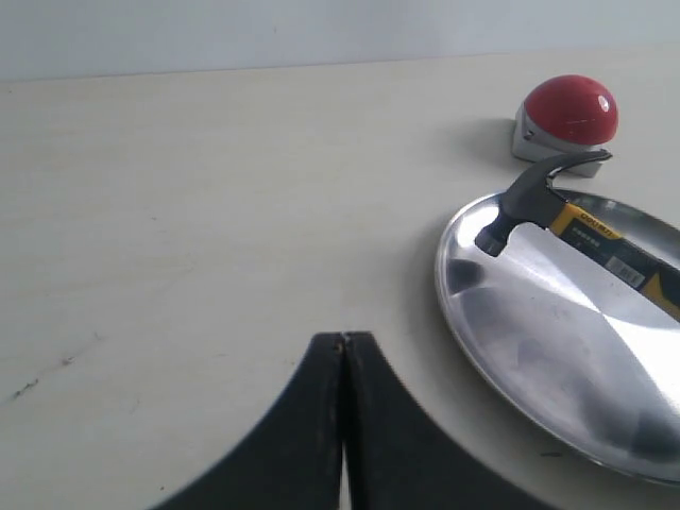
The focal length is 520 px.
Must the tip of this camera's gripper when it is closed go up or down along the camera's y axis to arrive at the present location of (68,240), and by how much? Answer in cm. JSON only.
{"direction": "up", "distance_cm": 2.5}

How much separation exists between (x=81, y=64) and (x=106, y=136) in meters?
0.114

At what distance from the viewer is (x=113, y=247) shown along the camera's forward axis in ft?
1.261

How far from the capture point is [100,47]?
21.01 inches

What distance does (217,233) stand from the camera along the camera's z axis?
0.407m

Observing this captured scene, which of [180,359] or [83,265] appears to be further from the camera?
[83,265]

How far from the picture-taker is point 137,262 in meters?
0.376

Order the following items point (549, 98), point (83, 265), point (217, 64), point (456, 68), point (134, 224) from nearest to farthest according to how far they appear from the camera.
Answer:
point (83, 265)
point (134, 224)
point (549, 98)
point (217, 64)
point (456, 68)

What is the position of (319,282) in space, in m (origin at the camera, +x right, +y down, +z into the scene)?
(-0.014, 0.037, 0.383)

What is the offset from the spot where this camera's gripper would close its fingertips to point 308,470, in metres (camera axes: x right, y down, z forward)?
(-0.005, -0.002, -0.053)

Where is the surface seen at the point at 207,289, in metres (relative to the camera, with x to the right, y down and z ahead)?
(-0.091, 0.041, 0.366)

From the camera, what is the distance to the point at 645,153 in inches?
22.59

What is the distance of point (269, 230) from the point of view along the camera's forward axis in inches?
16.42

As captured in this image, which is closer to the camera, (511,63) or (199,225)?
(199,225)

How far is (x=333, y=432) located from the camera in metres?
0.077

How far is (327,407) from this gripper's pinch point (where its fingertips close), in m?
0.036

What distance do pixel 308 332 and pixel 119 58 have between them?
0.378 metres

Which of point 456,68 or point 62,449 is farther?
point 456,68

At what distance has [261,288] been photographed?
1.222 feet

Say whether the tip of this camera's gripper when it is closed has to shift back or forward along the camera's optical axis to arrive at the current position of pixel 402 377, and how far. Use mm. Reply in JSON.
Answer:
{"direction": "forward", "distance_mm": 215}

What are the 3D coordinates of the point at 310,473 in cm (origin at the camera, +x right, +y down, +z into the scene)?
(-0.3, 3.0, 6.5)

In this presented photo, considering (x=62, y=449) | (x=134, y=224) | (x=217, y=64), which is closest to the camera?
(x=62, y=449)

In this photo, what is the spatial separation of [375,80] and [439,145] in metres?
0.139

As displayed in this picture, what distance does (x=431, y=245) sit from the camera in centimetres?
42.6

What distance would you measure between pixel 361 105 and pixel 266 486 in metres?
0.542

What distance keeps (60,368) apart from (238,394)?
0.106 m

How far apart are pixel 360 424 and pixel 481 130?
0.530 m
